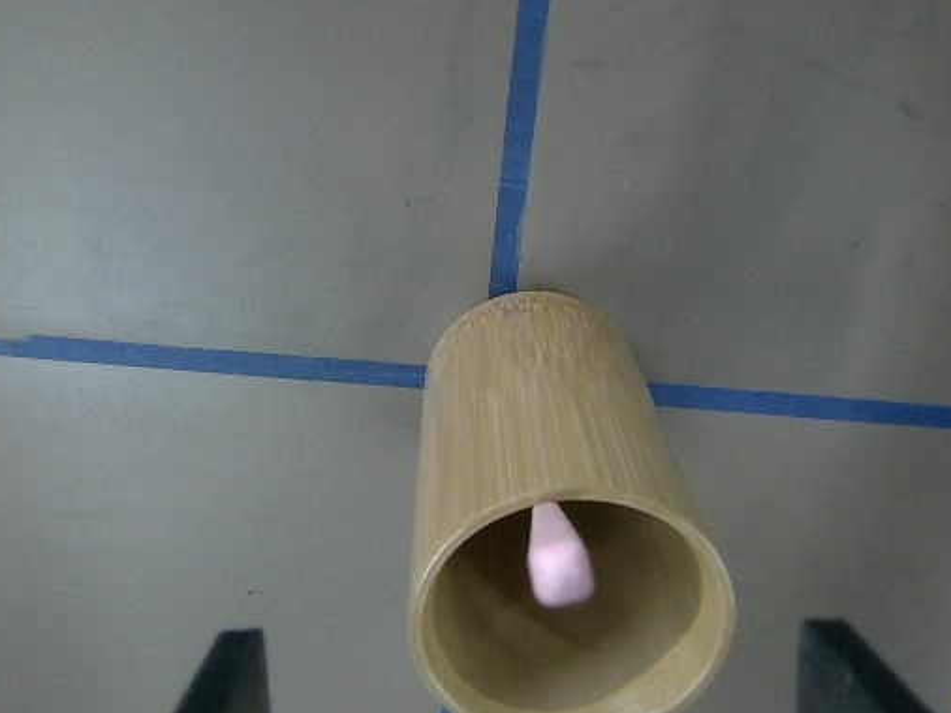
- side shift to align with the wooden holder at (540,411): Right 0.9cm
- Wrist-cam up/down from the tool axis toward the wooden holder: Up
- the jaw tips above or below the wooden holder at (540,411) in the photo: Below
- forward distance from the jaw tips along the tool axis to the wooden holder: 8.0cm
